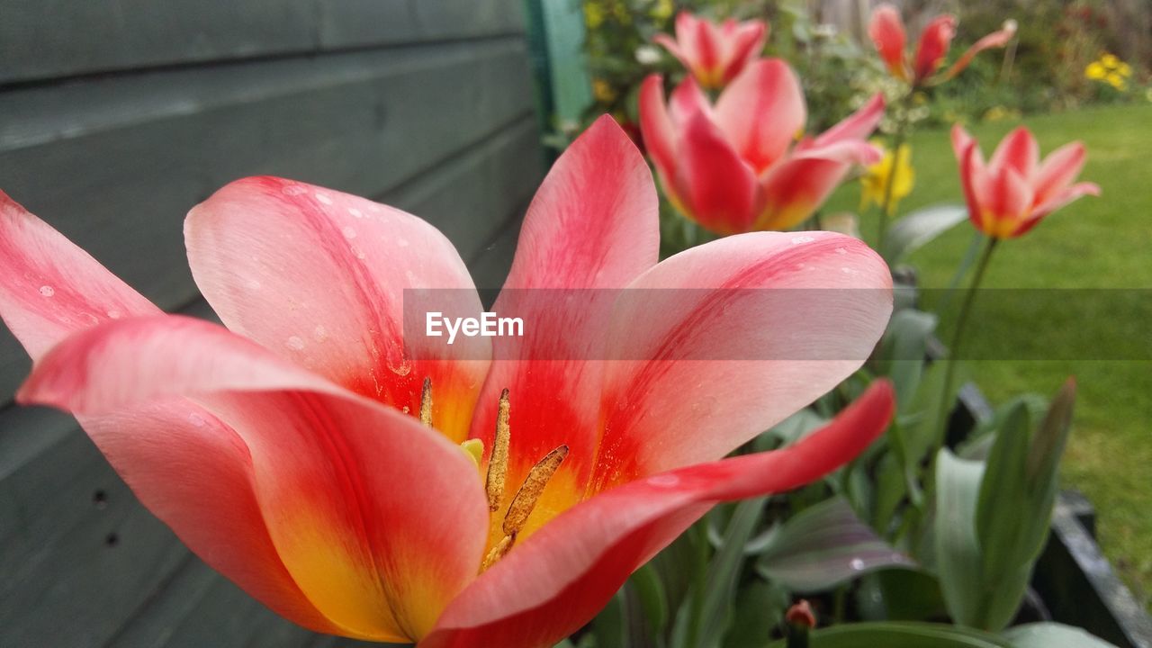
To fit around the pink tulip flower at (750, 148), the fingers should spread 9.0 centimeters.
